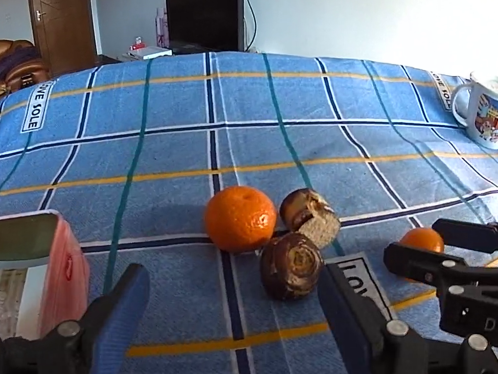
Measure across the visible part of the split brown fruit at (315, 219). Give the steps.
Real size ≈ 4.4 cm
Endpoints: (283, 200), (338, 232)
Apparent size = sqrt((338 - 283)^2 + (232 - 200)^2) = 64 px
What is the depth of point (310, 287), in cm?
16.0
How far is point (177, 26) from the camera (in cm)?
180.7
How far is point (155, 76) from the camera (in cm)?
35.3
